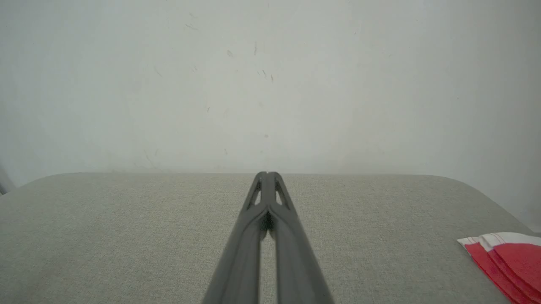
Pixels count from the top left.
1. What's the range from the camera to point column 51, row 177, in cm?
approx. 52 cm
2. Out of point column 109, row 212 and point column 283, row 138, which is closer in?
point column 109, row 212
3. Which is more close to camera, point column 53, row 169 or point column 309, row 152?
point column 309, row 152
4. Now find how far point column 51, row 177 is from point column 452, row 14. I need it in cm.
approx. 100 cm
